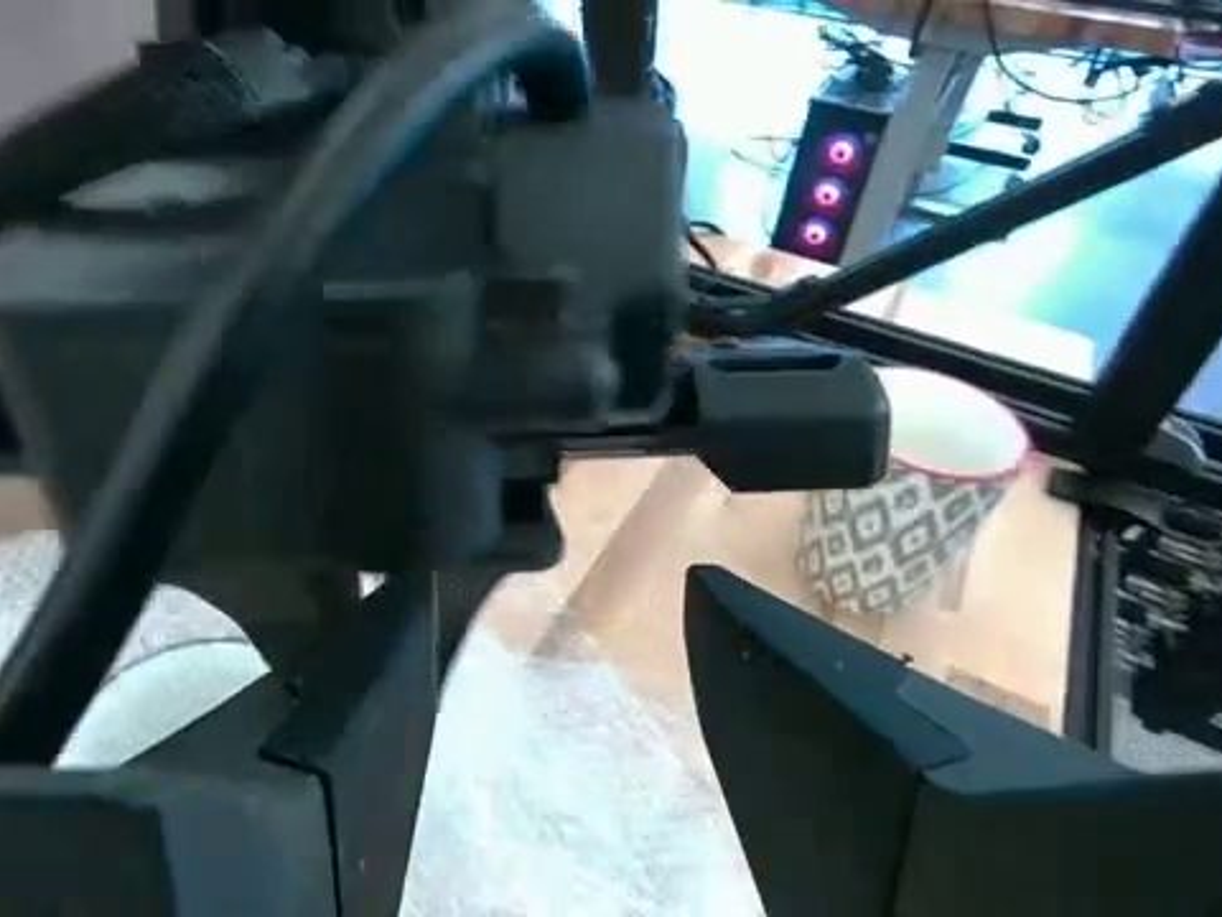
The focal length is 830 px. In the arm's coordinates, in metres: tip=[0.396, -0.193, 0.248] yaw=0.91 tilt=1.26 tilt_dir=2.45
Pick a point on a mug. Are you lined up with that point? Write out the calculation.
Mug: pixel (889, 533)
Where the gripper would land if lowered vertically: (568, 609)
Error right in the image ≈ 0.188 m
Error up in the image ≈ 0.206 m
Image right, in the arm's axes = (cos(yaw), sin(yaw)) = (cos(0.91), sin(0.91)) = (0.614, 0.790)
Image up, in the arm's axes = (-sin(yaw), cos(yaw)) = (-0.790, 0.614)
Move = error right × image right + error up × image up = 0.188 × (0.614, 0.790) + 0.206 × (-0.790, 0.614) = (-0.047, 0.275) m
New position = tip + move = (0.396, -0.193) + (-0.047, 0.275) = (0.349, 0.082) m
Distance to move = √((-0.047)² + 0.275²) = 0.279 m
Lined up (within 0.02 m)? 0.279 ≥ 0.02, so no
